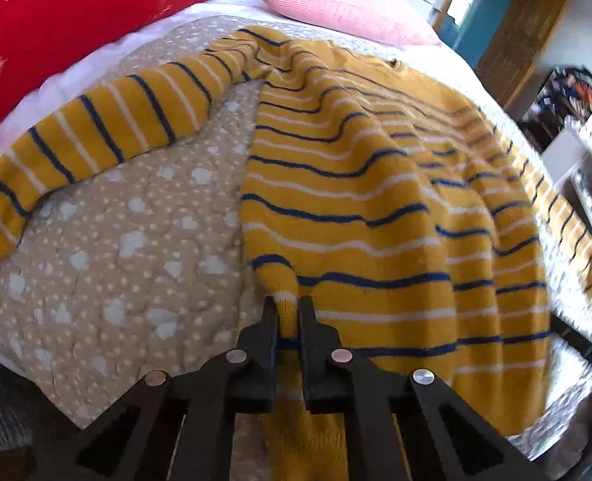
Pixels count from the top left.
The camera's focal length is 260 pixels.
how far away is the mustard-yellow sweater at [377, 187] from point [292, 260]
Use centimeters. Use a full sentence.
The mustard-yellow sweater at [377, 187] lies at a distance from point [292, 260] of about 7.5 cm.

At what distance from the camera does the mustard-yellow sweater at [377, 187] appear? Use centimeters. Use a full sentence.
Relative to the camera, the mustard-yellow sweater at [377, 187] sits at a depth of 16.7 cm.

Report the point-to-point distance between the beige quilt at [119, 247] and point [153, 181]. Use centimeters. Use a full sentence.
The segment joining the beige quilt at [119, 247] and point [153, 181] has a length of 5.5 cm.

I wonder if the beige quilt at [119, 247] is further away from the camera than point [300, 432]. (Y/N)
Y.

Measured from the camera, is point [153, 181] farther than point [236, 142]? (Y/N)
N.

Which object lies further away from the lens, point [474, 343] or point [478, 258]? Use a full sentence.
Between point [474, 343] and point [478, 258], the object deeper in the scene is point [478, 258].

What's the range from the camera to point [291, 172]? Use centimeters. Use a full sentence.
In this image, the depth of point [291, 172] is roughly 18.3 cm.

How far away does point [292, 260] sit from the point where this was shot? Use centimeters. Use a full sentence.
The picture puts point [292, 260] at a depth of 14.7 cm.

